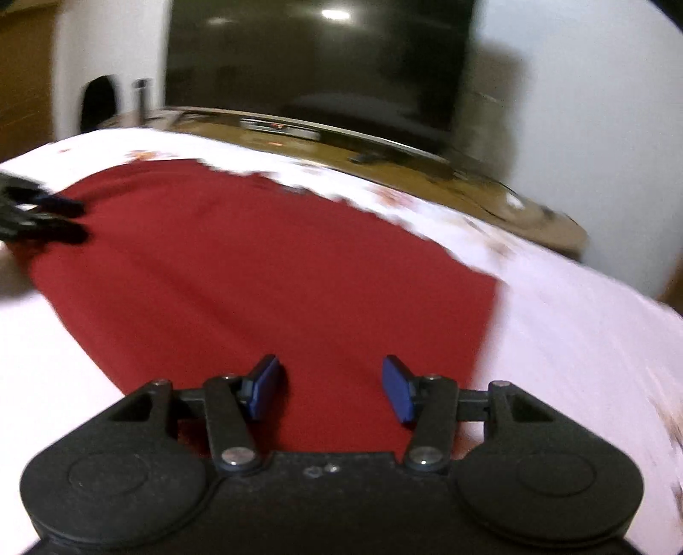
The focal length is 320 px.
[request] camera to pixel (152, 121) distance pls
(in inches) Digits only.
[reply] 42.1
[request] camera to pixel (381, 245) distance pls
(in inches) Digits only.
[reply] 10.6
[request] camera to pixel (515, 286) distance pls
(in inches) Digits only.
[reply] 10.9
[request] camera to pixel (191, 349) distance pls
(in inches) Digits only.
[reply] 6.2
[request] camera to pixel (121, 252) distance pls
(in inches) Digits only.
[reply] 8.4
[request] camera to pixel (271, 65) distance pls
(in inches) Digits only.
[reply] 32.2
